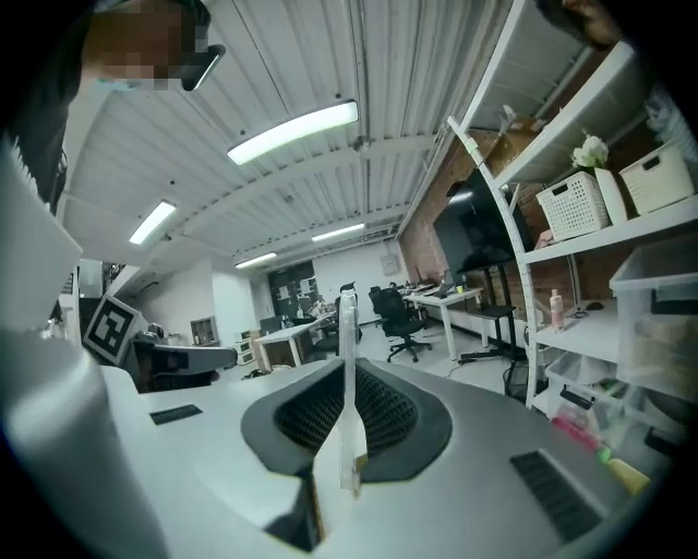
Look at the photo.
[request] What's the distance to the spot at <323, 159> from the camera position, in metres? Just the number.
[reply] 1.82
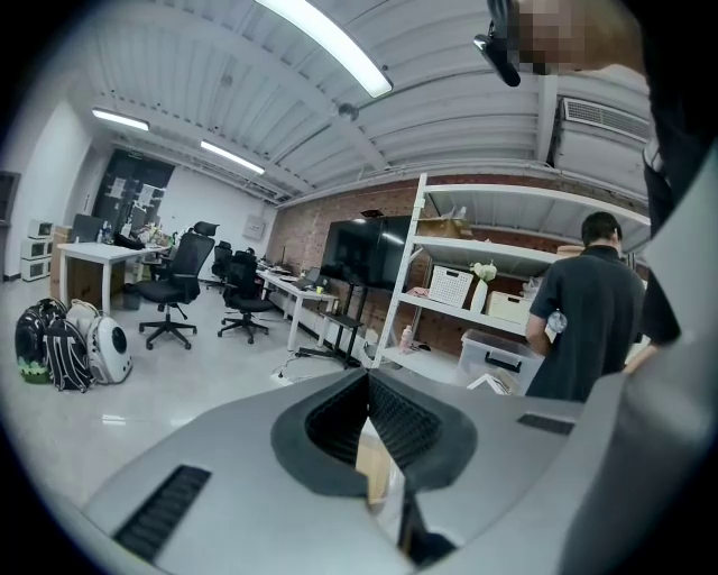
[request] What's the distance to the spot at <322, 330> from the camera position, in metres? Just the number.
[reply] 2.23
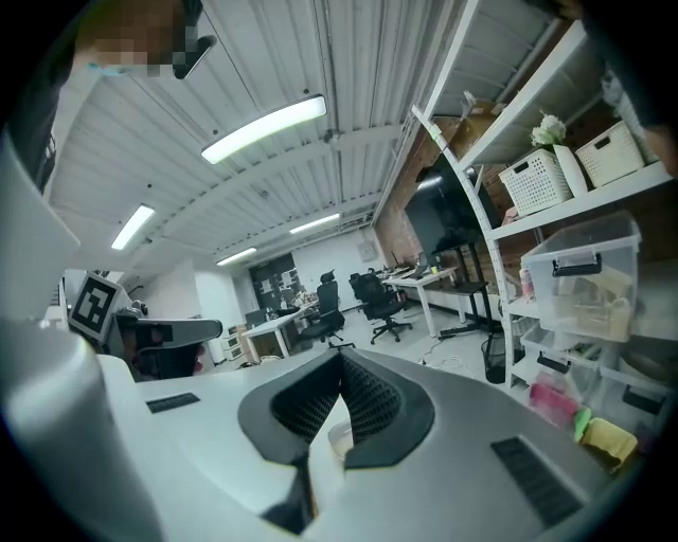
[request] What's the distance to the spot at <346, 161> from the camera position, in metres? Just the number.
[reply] 2.38
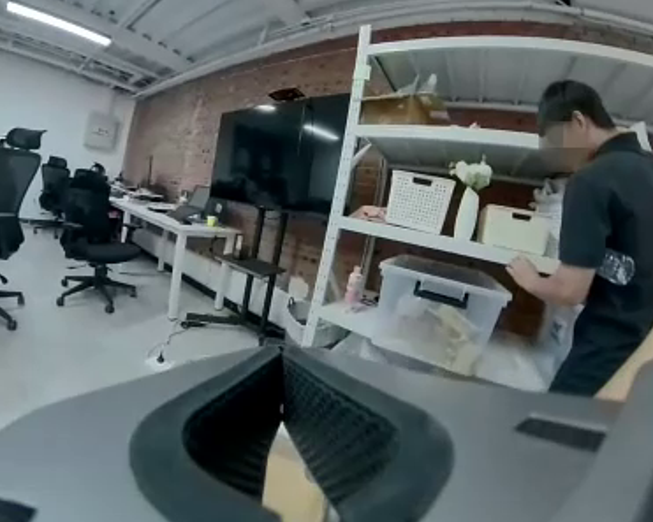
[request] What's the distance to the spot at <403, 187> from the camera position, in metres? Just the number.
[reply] 1.06
